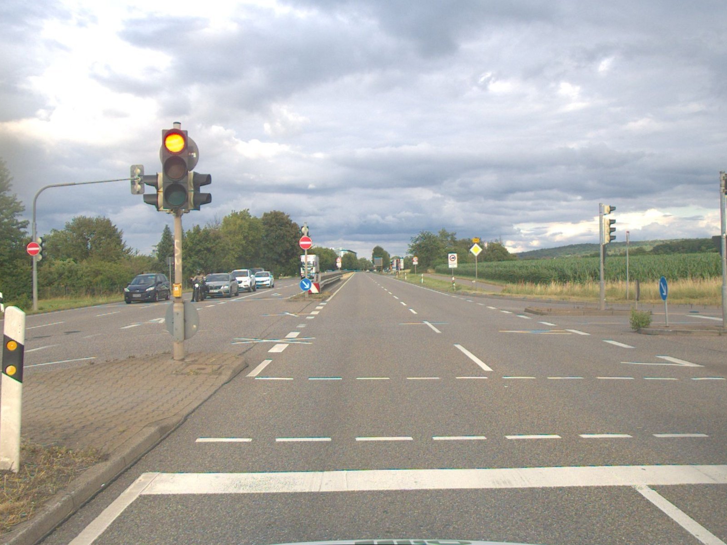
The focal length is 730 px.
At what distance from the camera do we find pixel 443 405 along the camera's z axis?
27.3 ft

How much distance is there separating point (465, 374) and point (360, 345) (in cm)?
443

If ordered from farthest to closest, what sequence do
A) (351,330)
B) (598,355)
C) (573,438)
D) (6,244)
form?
1. (6,244)
2. (351,330)
3. (598,355)
4. (573,438)

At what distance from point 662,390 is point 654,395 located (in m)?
0.44

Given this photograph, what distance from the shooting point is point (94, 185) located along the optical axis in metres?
35.8

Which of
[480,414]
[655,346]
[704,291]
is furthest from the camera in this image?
[704,291]

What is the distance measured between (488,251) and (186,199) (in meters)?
37.0

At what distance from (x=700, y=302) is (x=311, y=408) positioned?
91.5 feet

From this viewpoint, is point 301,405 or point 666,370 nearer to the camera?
point 301,405

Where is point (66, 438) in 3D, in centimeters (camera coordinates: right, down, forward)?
(-252, 135, 628)

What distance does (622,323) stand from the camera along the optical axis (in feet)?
70.2

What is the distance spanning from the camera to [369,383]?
10.00 m

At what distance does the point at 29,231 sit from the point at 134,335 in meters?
19.9

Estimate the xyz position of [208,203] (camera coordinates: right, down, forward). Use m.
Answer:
(-2.39, -1.01, 11.34)

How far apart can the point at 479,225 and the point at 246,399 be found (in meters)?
39.2

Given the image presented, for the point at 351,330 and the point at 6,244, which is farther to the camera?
the point at 6,244

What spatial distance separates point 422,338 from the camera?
16.5 m

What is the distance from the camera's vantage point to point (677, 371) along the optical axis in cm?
1137

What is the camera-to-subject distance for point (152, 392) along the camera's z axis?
359 inches

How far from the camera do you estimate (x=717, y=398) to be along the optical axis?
29.0ft

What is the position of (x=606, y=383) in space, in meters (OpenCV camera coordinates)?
(3.30, 1.43, 9.92)

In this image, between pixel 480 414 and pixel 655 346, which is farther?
pixel 655 346

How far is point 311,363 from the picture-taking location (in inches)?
481
